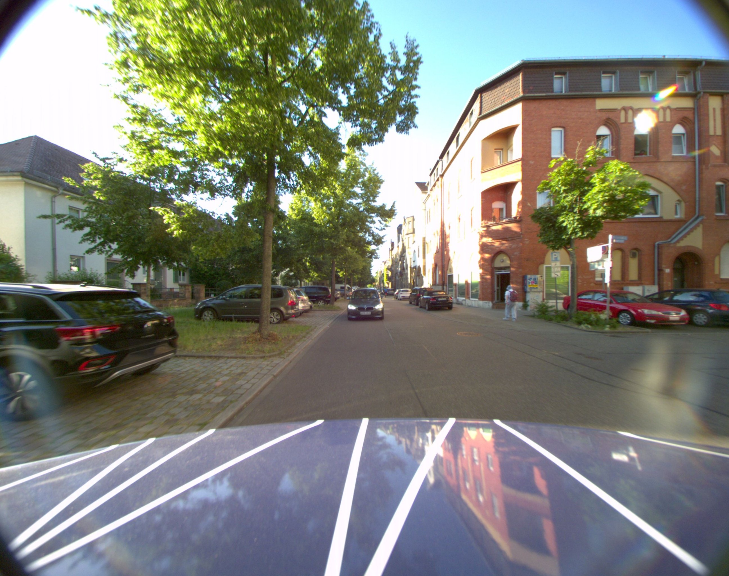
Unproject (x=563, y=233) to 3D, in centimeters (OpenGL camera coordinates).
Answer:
(917, 266, -1190)

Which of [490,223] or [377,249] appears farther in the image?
[377,249]

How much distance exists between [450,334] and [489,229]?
11.0 meters

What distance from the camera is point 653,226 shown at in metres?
15.6

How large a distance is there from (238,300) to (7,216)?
1232 centimetres

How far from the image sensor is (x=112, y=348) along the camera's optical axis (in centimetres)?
312

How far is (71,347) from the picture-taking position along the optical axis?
2.94m

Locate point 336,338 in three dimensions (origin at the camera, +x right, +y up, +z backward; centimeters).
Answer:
(-98, -159, -850)

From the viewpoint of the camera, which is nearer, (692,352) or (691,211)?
(692,352)

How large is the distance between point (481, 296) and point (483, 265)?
6.86 ft

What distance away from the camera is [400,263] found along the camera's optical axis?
2520 inches

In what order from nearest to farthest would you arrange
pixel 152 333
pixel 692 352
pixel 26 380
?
pixel 26 380 < pixel 152 333 < pixel 692 352

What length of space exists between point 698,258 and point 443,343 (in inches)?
769

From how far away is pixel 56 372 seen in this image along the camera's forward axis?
2.87 meters

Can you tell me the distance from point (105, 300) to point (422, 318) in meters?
12.6

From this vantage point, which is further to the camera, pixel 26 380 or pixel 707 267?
pixel 707 267

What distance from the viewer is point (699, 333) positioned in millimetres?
9835

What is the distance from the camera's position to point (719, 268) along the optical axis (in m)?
15.5

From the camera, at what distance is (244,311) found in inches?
410

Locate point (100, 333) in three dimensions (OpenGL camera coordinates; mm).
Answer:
(-3334, -530, -3221)

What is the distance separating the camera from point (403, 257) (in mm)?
54482

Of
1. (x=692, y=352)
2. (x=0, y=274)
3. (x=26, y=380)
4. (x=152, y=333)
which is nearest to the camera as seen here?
(x=26, y=380)

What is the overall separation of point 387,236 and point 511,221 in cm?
790
